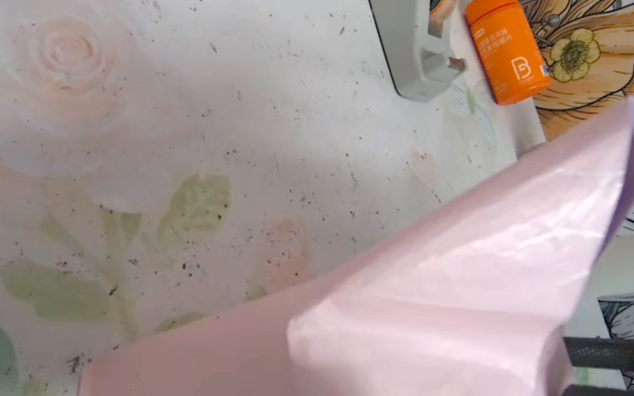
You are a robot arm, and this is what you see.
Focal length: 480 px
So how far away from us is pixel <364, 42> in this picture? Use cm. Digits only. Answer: 40.0
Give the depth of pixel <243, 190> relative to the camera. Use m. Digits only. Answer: 0.267
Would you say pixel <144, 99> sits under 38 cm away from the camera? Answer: Yes.
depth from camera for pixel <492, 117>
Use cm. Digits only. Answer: 53.3
